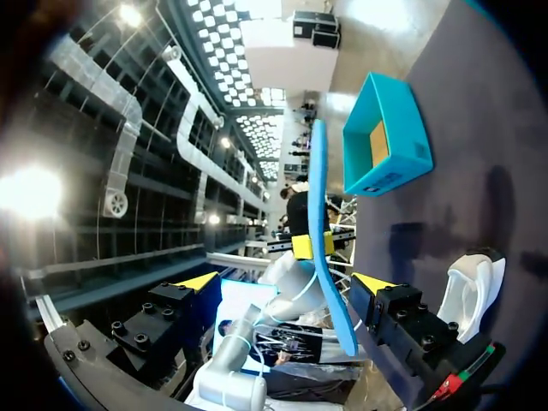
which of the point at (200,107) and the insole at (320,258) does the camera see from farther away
Probably the point at (200,107).
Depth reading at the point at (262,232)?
I'd estimate 26.4 feet.
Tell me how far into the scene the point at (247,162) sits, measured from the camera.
27.0 feet.
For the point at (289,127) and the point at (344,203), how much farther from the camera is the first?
It's 16.3 feet farther away.
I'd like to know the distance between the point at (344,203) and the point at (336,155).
About 7.1 feet.
